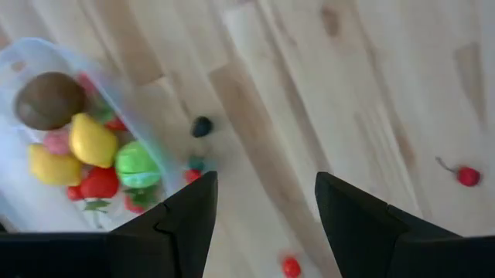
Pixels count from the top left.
Relative to the gripper's current aim, how far over and up or down is the tupperware at (x=46, y=50)?
A: left 23.7 cm and down 5.7 cm
B: left 23.7 cm and up 5.7 cm
C: right 23.7 cm and up 5.7 cm
D: right 23.7 cm and down 5.7 cm
=> B
How far forward must the end effector still travel before its fingertips draw even with the tupperware at (x=46, y=50)?
A: 19.7 cm
B: 11.6 cm
C: 33.2 cm
=> A
